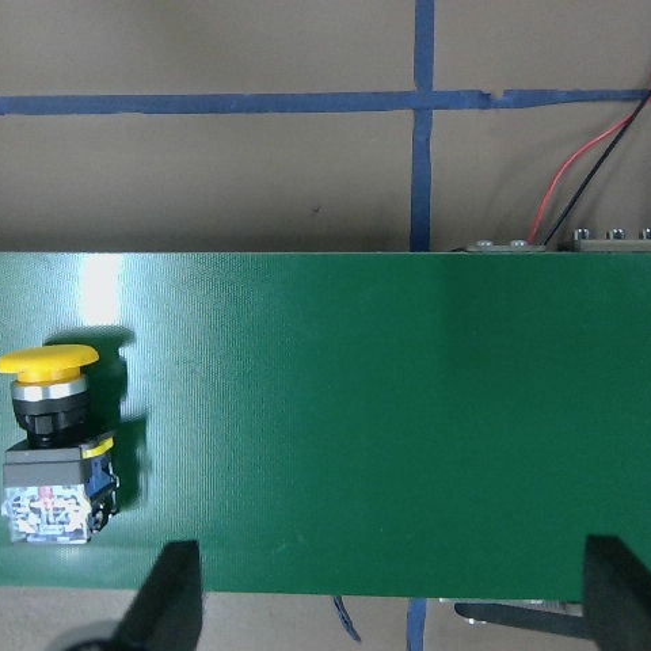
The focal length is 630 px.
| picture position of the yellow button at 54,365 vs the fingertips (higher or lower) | higher |
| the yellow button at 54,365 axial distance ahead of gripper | 103 mm |
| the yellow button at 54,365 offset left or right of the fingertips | left: 130 mm |
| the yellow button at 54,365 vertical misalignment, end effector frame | up: 30 mm |
